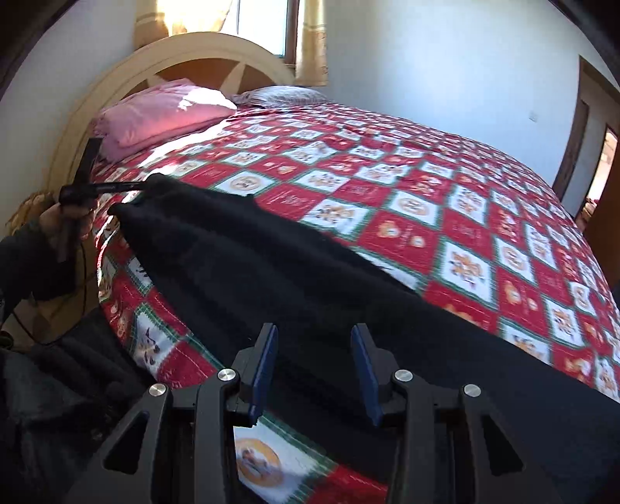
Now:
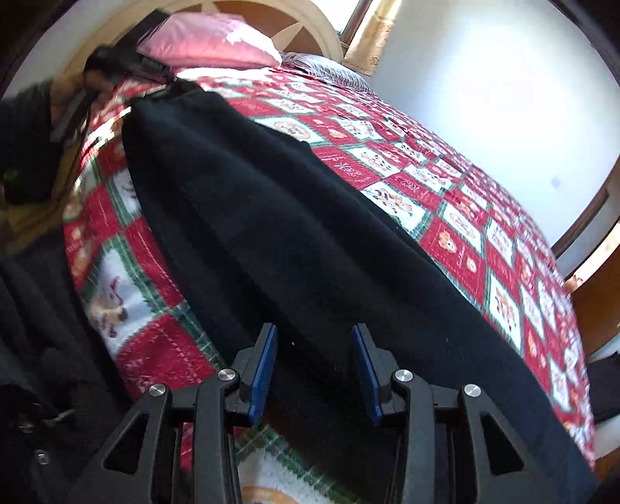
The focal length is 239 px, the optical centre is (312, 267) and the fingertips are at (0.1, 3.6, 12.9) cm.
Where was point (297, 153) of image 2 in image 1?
[245, 210]
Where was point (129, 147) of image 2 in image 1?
[131, 240]
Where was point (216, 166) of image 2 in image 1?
[191, 242]
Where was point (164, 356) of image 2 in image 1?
[185, 368]
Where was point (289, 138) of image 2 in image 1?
[239, 197]
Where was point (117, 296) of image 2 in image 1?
[151, 339]
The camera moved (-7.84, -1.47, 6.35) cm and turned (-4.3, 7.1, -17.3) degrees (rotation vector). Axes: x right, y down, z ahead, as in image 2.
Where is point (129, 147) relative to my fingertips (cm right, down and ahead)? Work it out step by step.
In image 1: (131, 240)
Lens distortion: too large to triangulate
Depth ~ 17.2 cm
Right of the camera ~ -19.4 cm
Down from the camera ~ -12.6 cm
Offset = (right, down, depth) - fingertips = (-19.4, -12.6, 17.2) - (0.1, 3.6, 12.9) = (-19.5, -16.2, 4.3) cm
Between the fingers? no
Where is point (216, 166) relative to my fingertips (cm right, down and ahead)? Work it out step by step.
In image 1: (191, 242)
Lens distortion: too large to triangulate
Depth ~ 16.7 cm
Right of the camera ~ -7.6 cm
Down from the camera ~ -8.0 cm
Offset = (right, down, depth) - fingertips = (-7.6, -8.0, 16.7) - (0.1, 3.6, 12.9) = (-7.7, -11.6, 3.8) cm
Between the fingers? no
